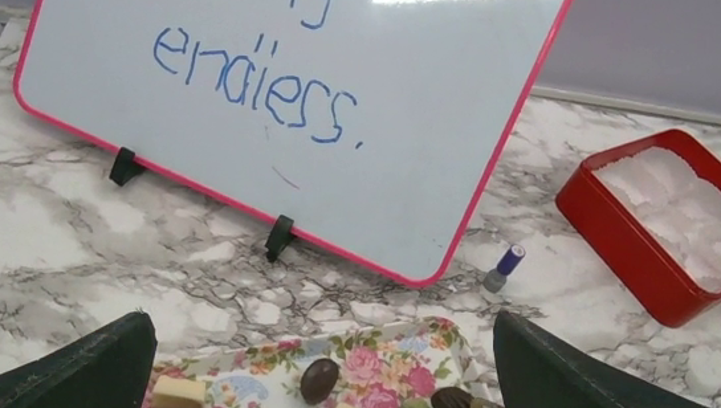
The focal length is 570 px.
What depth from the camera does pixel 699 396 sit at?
507 millimetres

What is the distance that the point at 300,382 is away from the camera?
1.403ft

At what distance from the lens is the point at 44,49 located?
1.681 feet

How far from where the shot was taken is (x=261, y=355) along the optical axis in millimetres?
429

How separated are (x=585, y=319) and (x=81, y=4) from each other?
53.4 cm

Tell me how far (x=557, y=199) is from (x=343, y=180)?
269mm

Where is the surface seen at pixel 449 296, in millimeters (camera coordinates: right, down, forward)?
(81, 84, 517)

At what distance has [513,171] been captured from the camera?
2.134 ft

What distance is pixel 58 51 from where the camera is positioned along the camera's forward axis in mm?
511

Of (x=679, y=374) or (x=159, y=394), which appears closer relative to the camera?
(x=159, y=394)

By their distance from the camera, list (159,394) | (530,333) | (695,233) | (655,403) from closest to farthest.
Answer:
(655,403) < (530,333) < (159,394) < (695,233)

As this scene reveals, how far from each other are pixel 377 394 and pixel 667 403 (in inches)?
14.62

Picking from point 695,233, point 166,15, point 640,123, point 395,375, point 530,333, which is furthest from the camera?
point 640,123

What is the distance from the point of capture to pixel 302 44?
0.481m

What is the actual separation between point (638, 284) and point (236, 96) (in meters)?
0.419

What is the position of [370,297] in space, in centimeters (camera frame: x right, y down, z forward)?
(0.8, 8.2, 49.6)

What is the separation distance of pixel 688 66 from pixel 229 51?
2.027ft

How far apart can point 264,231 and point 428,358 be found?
183mm

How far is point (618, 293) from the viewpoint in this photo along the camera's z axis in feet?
1.859

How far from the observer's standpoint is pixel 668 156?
0.679m

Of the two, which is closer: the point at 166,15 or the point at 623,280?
the point at 166,15

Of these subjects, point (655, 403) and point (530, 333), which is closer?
point (655, 403)

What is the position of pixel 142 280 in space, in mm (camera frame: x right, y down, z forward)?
(-177, 62, 458)
